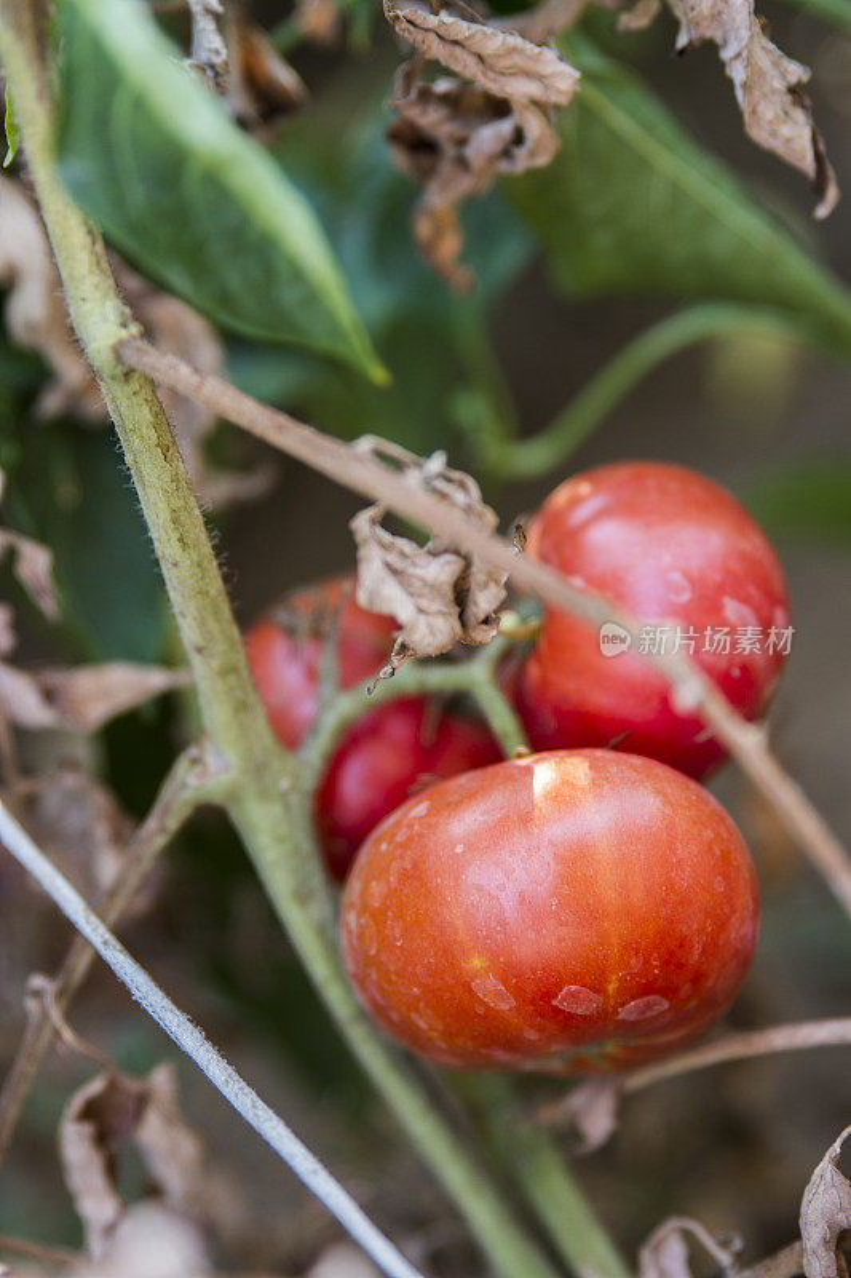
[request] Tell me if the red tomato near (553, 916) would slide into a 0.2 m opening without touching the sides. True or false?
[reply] True.
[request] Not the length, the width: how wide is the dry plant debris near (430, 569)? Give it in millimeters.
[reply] 23 mm.
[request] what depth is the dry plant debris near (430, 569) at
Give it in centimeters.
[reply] 30.1 cm.
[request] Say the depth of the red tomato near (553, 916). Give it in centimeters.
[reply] 29.2 cm.
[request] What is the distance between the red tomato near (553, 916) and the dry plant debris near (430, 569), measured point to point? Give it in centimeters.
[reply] 5.8 cm.
